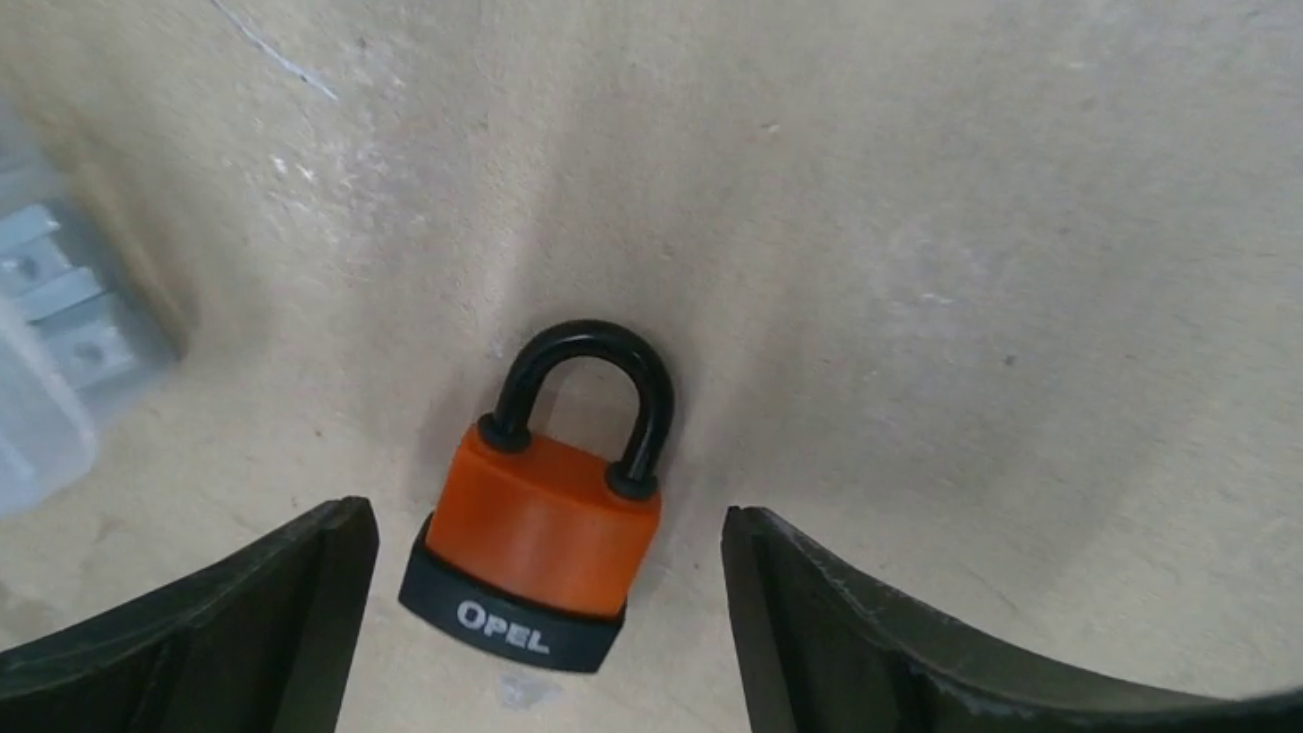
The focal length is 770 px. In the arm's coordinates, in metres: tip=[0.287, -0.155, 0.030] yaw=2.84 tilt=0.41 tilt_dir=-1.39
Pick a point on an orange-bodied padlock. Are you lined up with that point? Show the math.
Orange-bodied padlock: at (540, 524)
Where the gripper would land: (546, 522)
Gap right in the image: about 0.000 m
Gap up in the image: about 0.002 m
Image right, in the arm's axes = (cos(yaw), sin(yaw)) = (cos(2.84), sin(2.84)) = (-0.955, 0.297)
Image up, in the arm's axes = (-sin(yaw), cos(yaw)) = (-0.297, -0.955)
Move = gap right * image right + gap up * image up = 0.000 * (-0.955, 0.297) + 0.002 * (-0.297, -0.955) = (-0.001, -0.002) m
Target = tip + move = (0.287, -0.155) + (-0.001, -0.002) = (0.286, -0.157) m
Length of the move = sqrt((-0.001)^2 + (-0.002)^2) = 0.002 m
Lined up (within 0.02 m)? 0.002 < 0.02, so yes
